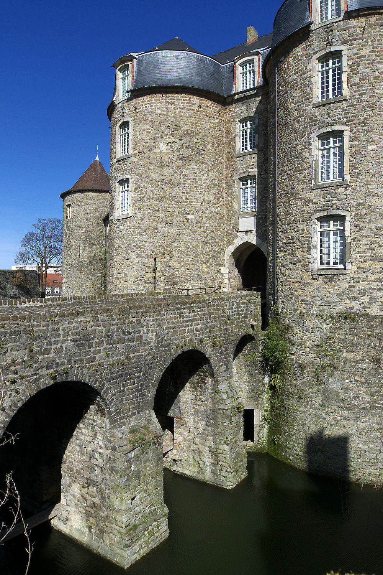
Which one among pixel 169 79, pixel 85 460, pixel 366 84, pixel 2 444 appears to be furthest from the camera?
pixel 169 79

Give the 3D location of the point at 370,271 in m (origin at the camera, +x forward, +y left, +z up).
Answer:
(10.21, -4.68, 0.43)

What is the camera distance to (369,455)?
10.1 m

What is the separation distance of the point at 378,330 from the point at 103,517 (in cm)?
782

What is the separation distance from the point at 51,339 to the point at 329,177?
28.2ft

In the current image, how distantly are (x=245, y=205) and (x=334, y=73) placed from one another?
5.51 meters

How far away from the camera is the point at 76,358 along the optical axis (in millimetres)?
6469

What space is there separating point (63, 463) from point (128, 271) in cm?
830

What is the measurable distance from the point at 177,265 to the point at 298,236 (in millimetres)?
4848

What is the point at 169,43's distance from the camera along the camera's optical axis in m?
15.9

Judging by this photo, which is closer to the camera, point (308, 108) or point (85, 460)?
point (85, 460)

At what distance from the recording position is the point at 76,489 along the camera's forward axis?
7867mm

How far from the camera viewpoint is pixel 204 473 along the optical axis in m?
10.6

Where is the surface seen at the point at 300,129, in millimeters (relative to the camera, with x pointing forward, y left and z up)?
(11297, -3150, 4562)

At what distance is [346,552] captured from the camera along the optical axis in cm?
785

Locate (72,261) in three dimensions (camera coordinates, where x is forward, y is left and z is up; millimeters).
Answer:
(24078, 7304, 1581)

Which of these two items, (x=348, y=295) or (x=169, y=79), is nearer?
(x=348, y=295)

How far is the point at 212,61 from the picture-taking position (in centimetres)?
1556

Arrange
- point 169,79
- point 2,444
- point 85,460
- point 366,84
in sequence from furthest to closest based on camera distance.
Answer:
point 169,79 > point 366,84 > point 85,460 > point 2,444

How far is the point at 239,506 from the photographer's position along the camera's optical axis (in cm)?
945

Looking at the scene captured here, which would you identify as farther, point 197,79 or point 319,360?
point 197,79

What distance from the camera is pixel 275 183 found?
1218 cm

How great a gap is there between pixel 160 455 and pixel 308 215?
744 centimetres
